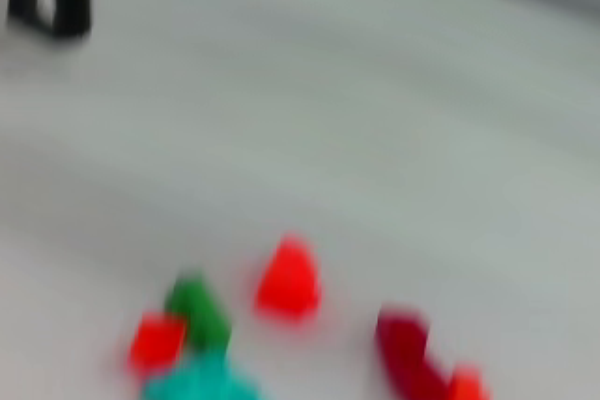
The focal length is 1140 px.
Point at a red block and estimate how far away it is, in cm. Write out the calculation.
Location: (161, 333)
Edge pixels: (147, 374), (166, 317)
Apparent size = √((166 - 147)² + (374 - 317)²) = 60 px
Actual size ≈ 2.0 cm
Distance from the camera = focal length · actual size / apparent size = 1140 · 2.0 / 60 = 38.0 cm
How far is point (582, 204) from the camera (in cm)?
58.7
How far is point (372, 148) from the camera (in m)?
0.577
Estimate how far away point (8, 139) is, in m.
0.492
